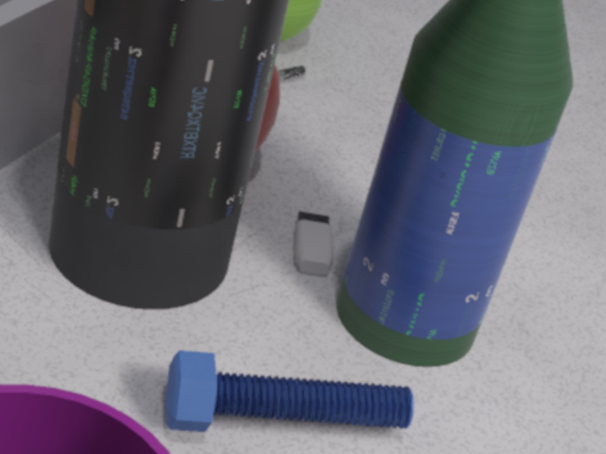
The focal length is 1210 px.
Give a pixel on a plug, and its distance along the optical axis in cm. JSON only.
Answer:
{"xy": [313, 244], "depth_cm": 52.2}

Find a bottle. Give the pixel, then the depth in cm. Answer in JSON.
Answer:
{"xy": [464, 148], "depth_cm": 42.6}

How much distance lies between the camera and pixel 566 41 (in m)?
0.426

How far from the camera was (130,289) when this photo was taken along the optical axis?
18.50 inches

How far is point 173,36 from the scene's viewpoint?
40.6 cm

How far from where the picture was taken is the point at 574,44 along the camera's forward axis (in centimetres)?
77.0

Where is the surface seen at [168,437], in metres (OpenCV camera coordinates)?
(-0.047, 0.074, 0.424)

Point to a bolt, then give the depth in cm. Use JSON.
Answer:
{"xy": [276, 398], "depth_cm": 42.9}

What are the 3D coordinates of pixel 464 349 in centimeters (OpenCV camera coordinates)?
(6.5, 4.9, 49.1)

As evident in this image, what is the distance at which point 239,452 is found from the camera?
1.399ft

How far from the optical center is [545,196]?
61.1 cm

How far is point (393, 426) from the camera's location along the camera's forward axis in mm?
442

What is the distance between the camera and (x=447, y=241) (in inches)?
17.66
